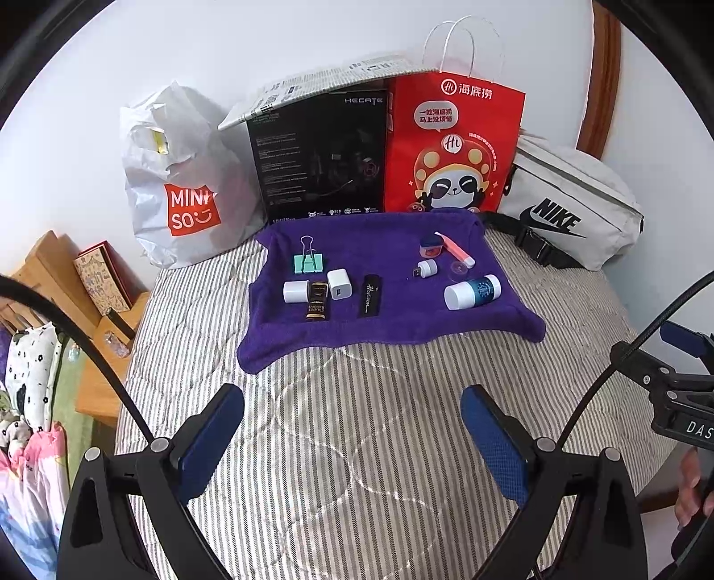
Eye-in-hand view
- Where along the depth axis is the spot at 288,465, counting from the camera? [cm]
- Approximately 24.1 cm.
- Depth of the spot at 325,122 from the viewer? [cm]
- Approximately 33.0 cm.
- What is the distance between the spot at 181,182 and the spot at 170,247, measured point to point? [cm]
- Approximately 14.1 cm.
